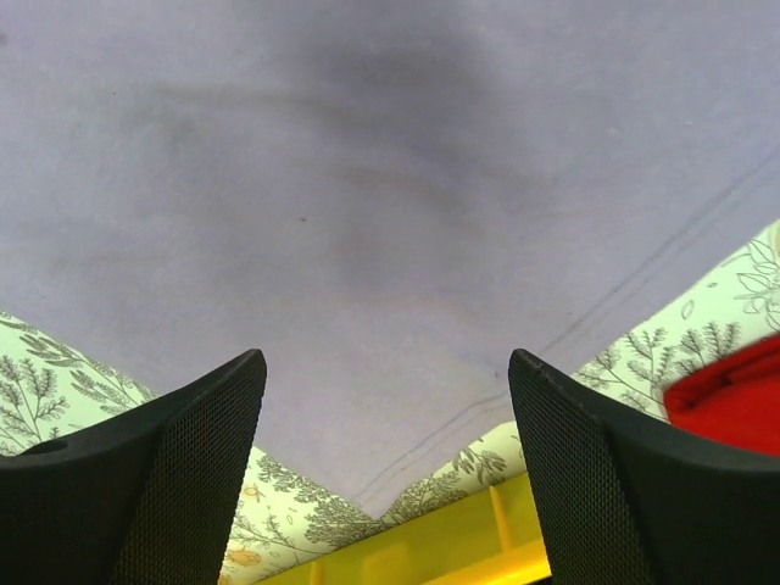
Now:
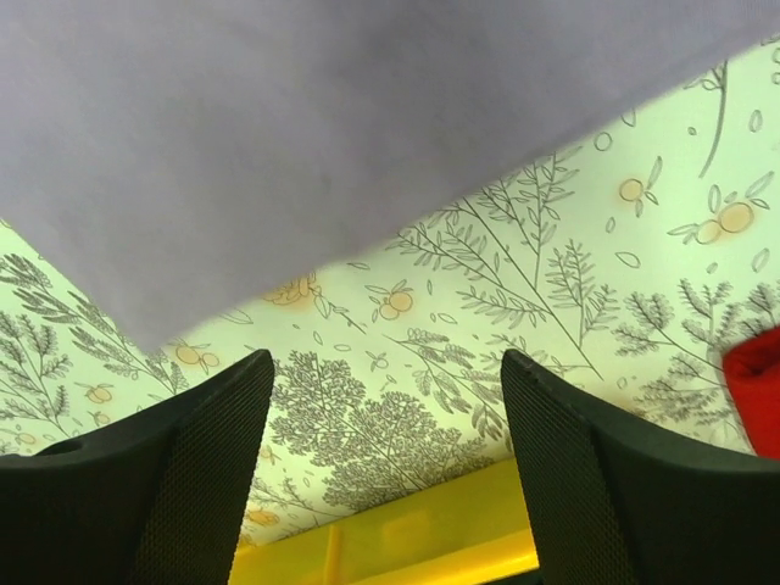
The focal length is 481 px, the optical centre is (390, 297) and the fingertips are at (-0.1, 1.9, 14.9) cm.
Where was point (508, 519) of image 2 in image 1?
[481, 547]
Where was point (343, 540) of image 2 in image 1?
[323, 577]
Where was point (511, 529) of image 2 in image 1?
[484, 556]
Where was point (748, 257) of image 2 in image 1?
[678, 307]
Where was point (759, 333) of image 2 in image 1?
[692, 372]
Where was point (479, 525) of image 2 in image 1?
[455, 554]
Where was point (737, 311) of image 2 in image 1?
[673, 353]
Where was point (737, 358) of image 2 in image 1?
[676, 394]
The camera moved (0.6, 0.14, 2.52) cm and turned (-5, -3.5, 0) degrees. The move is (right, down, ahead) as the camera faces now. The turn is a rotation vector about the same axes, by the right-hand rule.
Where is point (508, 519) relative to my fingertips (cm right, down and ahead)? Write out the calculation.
In image 1: (481, 547)
Lens distortion: small
Corrected for the turn = (481, 547) rotated by (5, 3.5, 0) degrees = (508, 499)
Parallax in y = 499 - 519 = -20 px
Pixels from centre = 499 - 297 = 202 px
Depth = (focal length · move down - pixels from centre · move ahead) / parallax = (481 · 0.14 - 202 · 2.52) / (-20) = (67.34 - 509.04) / (-20) = -441.7 / (-20) = 22.1 cm
Right of the camera = (x - centre x) · depth / focal length = (508 - 390) · 22.1 / 481 = 5.4 cm
Down from the camera = (y - centre y) · depth / focal length = (519 - 297) · 22.1 / 481 = 10.2 cm
Offset = (right, down, depth) - fingertips = (5.4, 10.2, 22.1) - (-0.1, 1.9, 14.9) = (5.5, 8.3, 7.2) cm
Would closing now pinch that exact spot? no
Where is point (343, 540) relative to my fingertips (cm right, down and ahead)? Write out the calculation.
In image 1: (323, 577)
Lens distortion: small
Corrected for the turn = (323, 577) rotated by (5, 3.5, 0) degrees = (355, 522)
Parallax in y = 522 - 540 = -18 px
Pixels from centre = 522 - 297 = 225 px
Depth = (focal length · move down - pixels from centre · move ahead) / parallax = (481 · 0.14 - 225 · 2.52) / (-18) = (67.34 - 567) / (-18) = -499.66 / (-18) = 27.8 cm
Right of the camera ≈ -2.8 cm
Down from the camera ≈ 14.2 cm
Offset = (right, down, depth) - fingertips = (-2.8, 14.2, 27.8) - (-0.1, 1.9, 14.9) = (-2.7, 12.3, 12.9) cm
Would closing now pinch that exact spot? no
